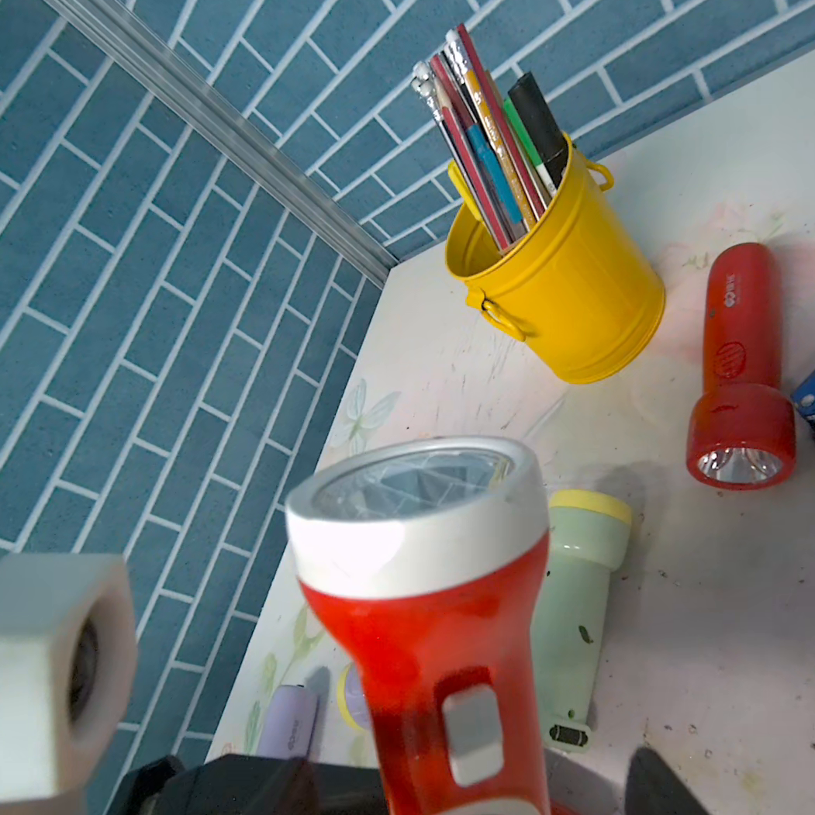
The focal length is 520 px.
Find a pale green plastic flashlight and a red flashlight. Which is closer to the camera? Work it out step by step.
Pale green plastic flashlight: at (592, 516), depth ≈ 27.3 cm
Red flashlight: at (741, 429), depth ≈ 23.4 cm
Depths: 23.4 < 27.3
Closer: red flashlight
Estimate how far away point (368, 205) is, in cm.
67.6
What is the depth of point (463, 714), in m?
0.092
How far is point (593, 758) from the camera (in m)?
0.264
